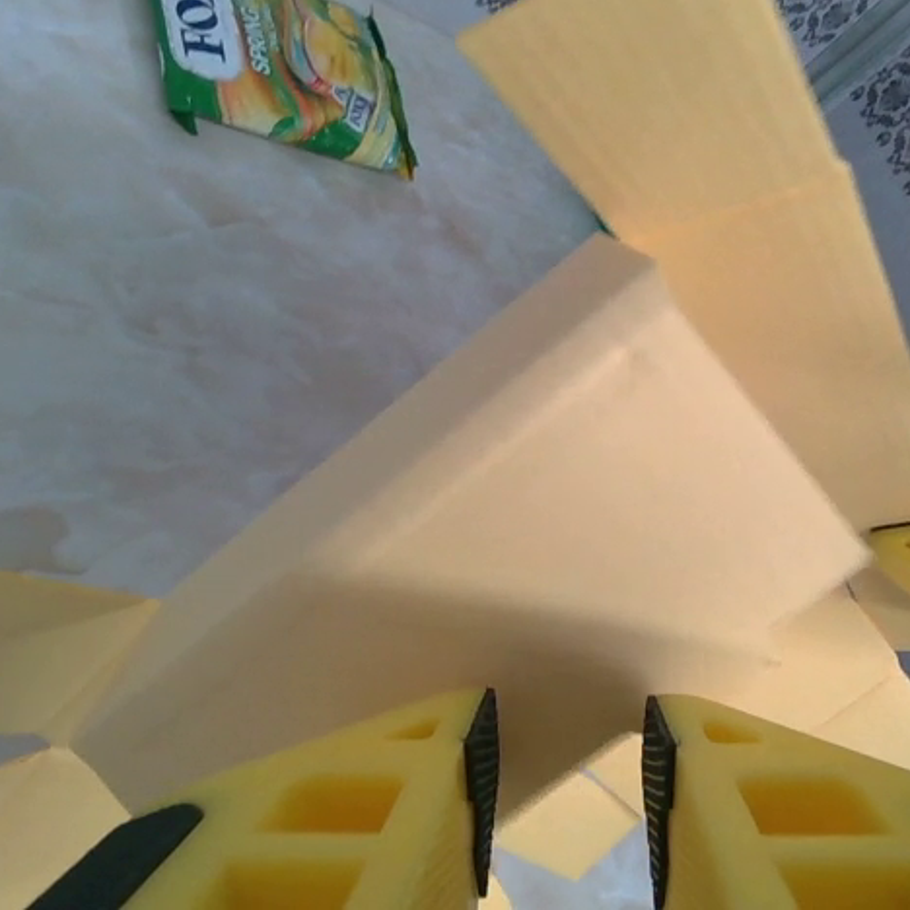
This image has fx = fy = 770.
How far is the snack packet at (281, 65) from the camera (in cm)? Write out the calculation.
Real size ≈ 14.2 cm
Edges: (157, 40), (397, 90)
Size in pixels = √((397 − 157)² + (90 − 40)²) = 245 px
Depth = focal length × real size ÷ size in pixels = 770 × 14.2 ÷ 245 = 44.6 cm
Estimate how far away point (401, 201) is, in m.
0.48
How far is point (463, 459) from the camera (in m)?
0.08
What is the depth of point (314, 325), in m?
0.39
